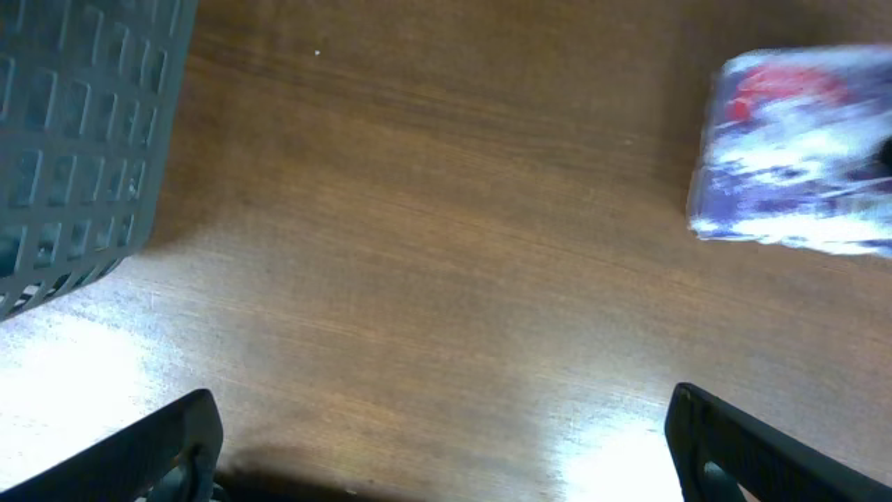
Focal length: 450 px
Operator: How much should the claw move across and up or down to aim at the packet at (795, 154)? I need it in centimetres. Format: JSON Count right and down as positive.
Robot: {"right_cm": 22.4, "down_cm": -0.2}
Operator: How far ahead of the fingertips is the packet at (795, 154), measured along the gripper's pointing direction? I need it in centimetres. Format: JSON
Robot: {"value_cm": 21.8}
